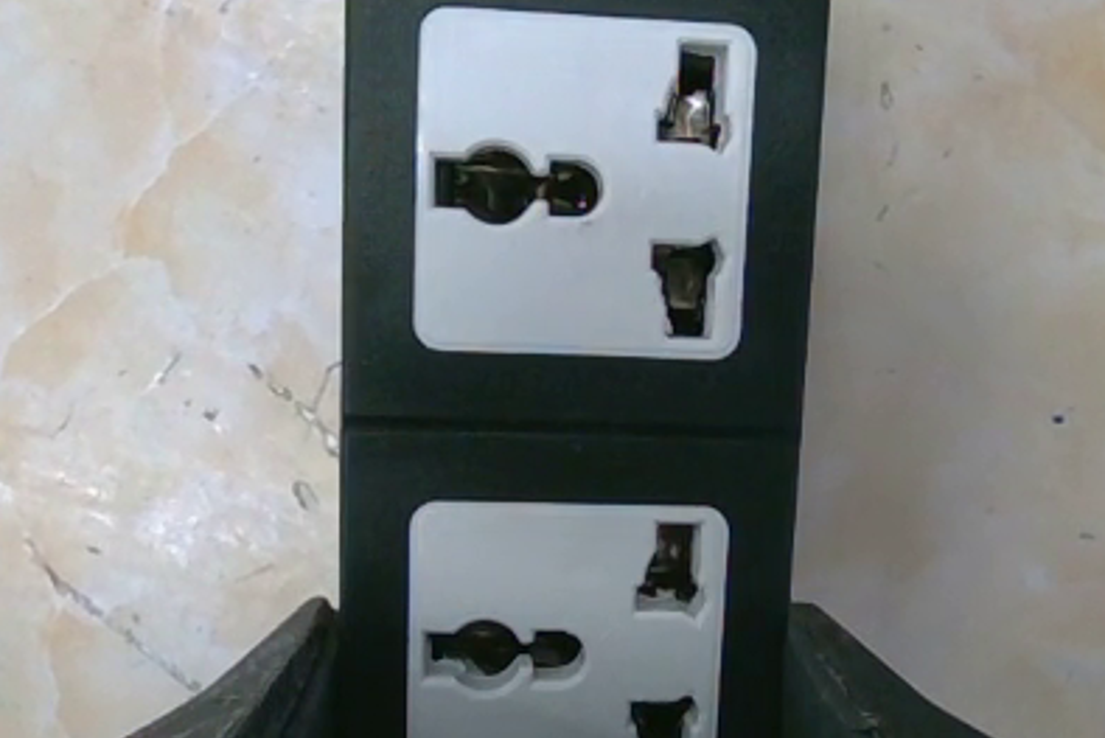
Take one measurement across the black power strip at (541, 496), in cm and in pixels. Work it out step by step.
Physical size ≈ 4.8 cm
Endpoints: (342, 491), (796, 504)
Size in the image = √((796 - 342)² + (504 - 491)²) = 454 px
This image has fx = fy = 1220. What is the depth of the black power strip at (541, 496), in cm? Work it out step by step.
Depth = focal length × physical size / size in the image = 1220 × 4.8 / 454 = 12.9 cm
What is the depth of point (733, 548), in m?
0.13
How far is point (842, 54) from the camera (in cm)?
15.3
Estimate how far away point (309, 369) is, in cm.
15.9
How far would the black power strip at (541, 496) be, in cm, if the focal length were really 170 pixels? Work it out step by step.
Depth = focal length × physical size / size in the image = 170 × 4.8 / 454 = 1.8 cm
